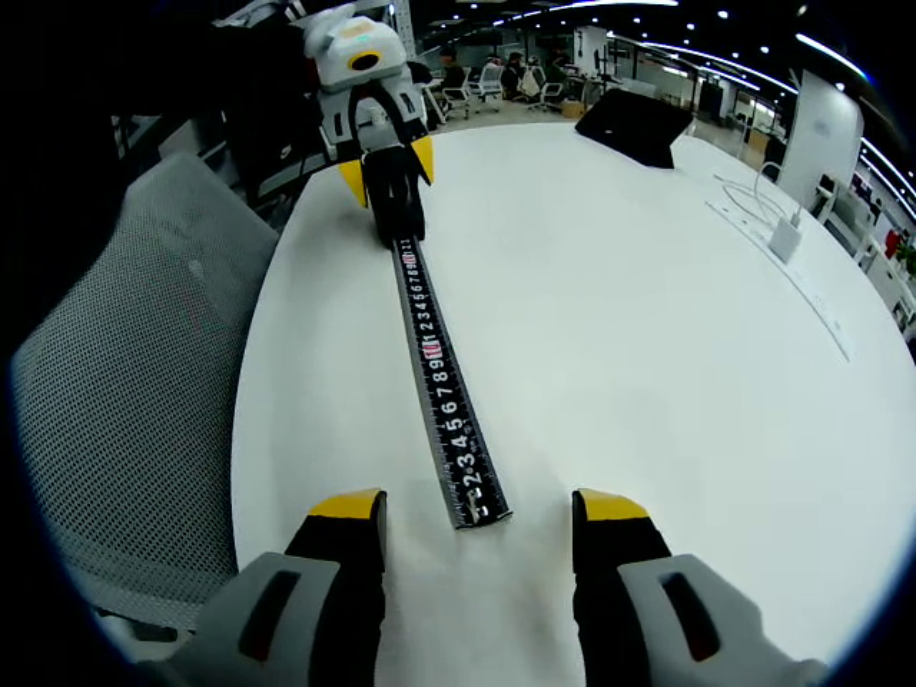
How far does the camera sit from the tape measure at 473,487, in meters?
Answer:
0.127 meters
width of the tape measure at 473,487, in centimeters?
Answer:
2.6 centimeters
